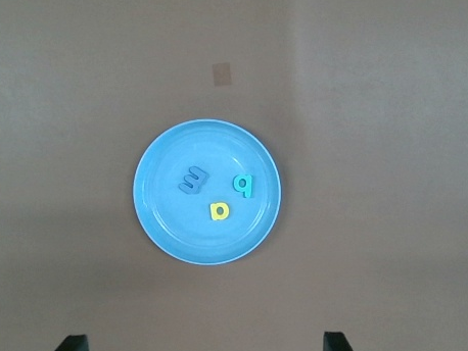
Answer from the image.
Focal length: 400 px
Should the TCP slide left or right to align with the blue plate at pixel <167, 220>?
Left

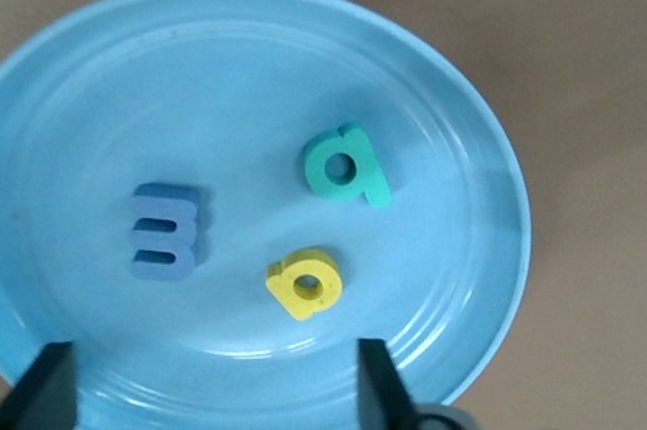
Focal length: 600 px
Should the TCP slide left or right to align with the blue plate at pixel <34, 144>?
Left

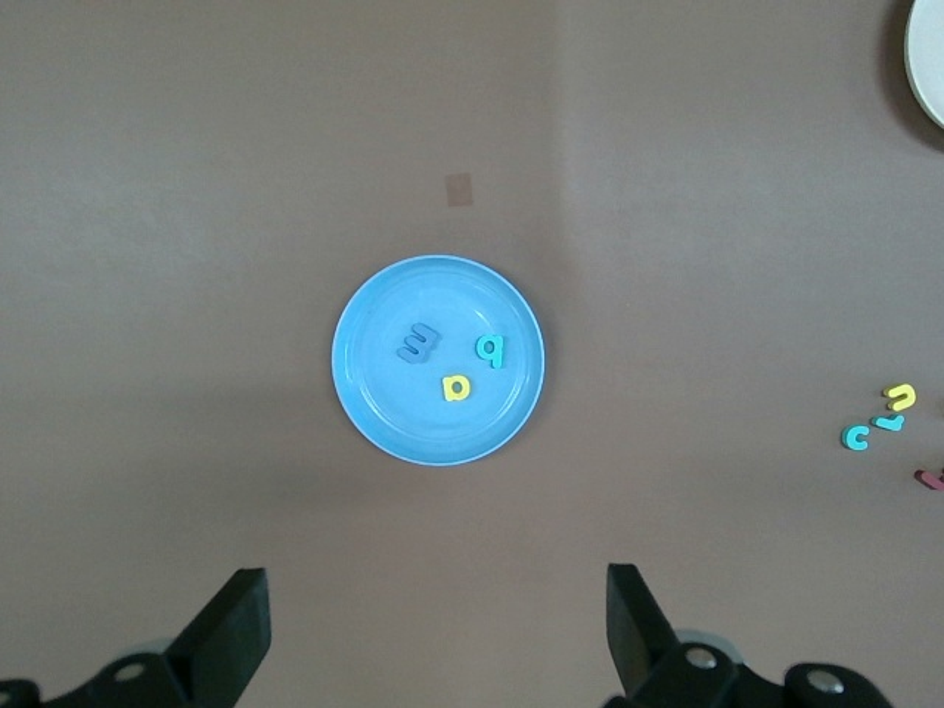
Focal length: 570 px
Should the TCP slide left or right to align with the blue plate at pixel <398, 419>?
Left

